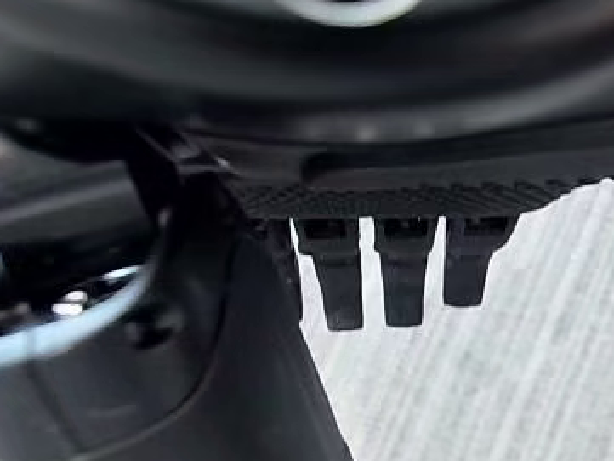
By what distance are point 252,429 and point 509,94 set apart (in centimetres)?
5.0

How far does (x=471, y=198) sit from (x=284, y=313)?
3.5 centimetres

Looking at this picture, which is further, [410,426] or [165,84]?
[410,426]

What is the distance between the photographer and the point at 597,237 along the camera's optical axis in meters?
0.569

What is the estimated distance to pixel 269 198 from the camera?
77mm

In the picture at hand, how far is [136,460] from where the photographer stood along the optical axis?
57 millimetres

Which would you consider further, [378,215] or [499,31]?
[378,215]

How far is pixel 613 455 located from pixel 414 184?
585 millimetres

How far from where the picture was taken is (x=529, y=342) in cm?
57.4

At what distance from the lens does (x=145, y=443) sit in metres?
0.057

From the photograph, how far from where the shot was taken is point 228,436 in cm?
6.1

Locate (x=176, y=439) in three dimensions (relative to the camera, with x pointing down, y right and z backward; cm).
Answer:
(2.3, -1.4, -5.8)

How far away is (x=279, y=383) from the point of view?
0.223 feet

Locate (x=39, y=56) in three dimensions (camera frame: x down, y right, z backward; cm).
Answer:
(-1.6, -2.5, -5.4)

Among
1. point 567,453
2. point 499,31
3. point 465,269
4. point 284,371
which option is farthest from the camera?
point 567,453

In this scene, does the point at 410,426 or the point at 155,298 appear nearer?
the point at 155,298

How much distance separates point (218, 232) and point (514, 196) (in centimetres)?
4.5

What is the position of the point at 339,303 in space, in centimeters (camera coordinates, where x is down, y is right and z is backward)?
(2.1, 0.9, -14.2)

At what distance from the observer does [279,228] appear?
0.126 meters

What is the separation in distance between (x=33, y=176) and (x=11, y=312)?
0.016 m

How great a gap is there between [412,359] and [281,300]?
60.8 cm

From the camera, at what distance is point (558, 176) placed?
2.70 inches

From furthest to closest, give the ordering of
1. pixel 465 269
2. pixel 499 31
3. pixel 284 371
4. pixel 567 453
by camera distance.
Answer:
pixel 567 453
pixel 465 269
pixel 284 371
pixel 499 31
